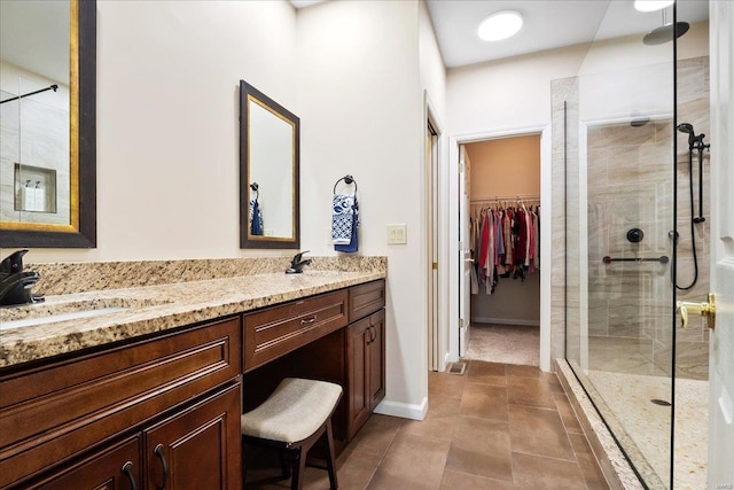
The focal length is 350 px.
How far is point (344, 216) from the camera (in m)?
2.186
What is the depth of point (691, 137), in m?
2.408
